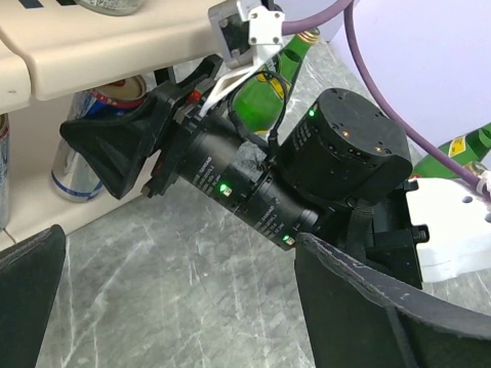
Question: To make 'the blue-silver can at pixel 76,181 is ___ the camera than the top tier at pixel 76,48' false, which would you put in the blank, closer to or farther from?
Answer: Closer to.

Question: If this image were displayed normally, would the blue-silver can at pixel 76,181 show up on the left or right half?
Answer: Left.

